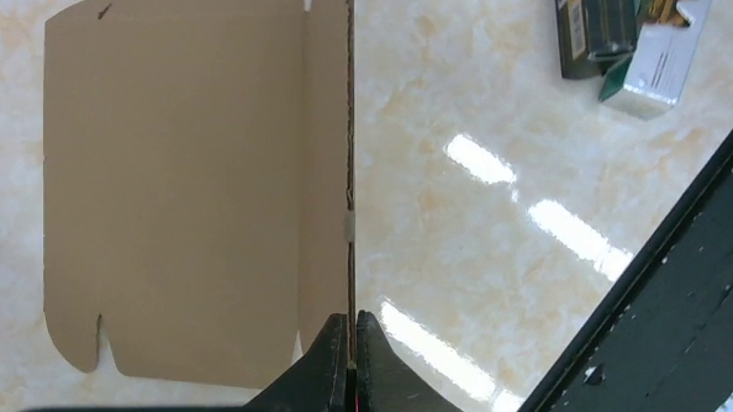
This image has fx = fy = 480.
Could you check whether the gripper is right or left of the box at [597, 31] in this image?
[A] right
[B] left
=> B
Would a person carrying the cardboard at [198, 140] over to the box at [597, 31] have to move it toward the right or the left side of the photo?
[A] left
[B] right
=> B
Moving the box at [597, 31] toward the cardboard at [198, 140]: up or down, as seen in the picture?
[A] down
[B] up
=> A
